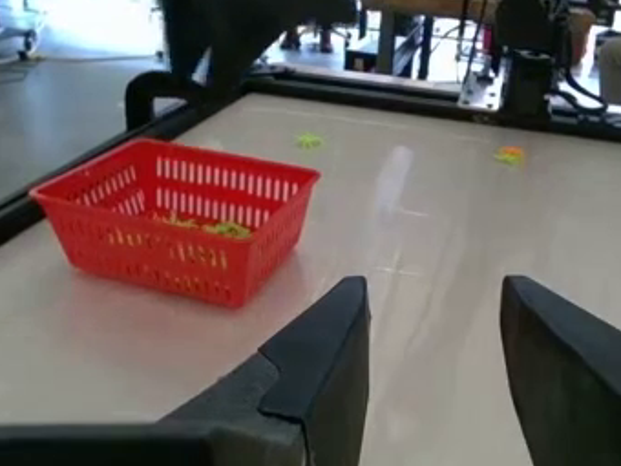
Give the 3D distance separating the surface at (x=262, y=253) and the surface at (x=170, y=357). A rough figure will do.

About 79 mm

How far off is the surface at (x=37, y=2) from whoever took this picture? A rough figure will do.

About 3670 mm

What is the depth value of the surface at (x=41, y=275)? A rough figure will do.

About 397 mm

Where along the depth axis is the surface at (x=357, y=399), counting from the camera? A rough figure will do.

About 87 mm

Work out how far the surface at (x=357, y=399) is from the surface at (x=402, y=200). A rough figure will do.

About 433 mm

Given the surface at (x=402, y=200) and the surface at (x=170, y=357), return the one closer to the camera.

The surface at (x=170, y=357)

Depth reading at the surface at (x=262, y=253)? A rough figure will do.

About 368 mm

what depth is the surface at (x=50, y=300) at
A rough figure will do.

About 375 mm

